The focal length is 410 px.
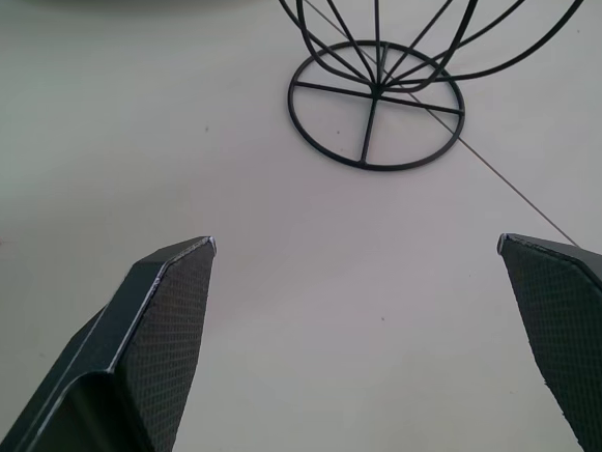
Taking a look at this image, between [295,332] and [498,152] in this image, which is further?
[498,152]

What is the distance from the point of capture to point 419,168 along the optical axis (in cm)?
26.0

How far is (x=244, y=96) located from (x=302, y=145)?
0.188 ft

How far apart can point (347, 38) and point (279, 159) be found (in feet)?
0.422

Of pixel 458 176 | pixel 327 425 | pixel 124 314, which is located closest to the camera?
pixel 124 314

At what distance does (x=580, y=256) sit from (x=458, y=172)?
7.66 inches

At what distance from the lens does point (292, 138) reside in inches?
10.45

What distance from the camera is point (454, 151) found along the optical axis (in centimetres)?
27.0

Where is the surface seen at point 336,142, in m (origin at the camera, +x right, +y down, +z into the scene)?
(0.023, -0.054, 0.266)

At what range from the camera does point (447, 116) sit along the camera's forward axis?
0.935 ft

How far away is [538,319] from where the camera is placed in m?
0.086

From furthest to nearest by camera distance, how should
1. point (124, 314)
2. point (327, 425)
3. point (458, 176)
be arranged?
point (458, 176) → point (327, 425) → point (124, 314)

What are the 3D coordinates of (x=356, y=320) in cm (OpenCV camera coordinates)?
(2.7, 4.6, 20.0)

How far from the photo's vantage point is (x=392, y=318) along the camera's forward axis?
0.654 ft

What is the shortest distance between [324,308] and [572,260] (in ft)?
0.449

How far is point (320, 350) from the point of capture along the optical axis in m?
0.191

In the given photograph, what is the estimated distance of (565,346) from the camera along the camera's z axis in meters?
0.076

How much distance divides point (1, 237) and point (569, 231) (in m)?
0.323

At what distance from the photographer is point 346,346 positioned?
0.631 feet

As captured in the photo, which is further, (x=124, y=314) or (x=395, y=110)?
(x=395, y=110)

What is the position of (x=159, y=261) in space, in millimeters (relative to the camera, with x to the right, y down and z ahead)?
(-26, 7, 75)

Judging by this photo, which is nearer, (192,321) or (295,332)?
(192,321)

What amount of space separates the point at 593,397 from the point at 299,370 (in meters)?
0.132
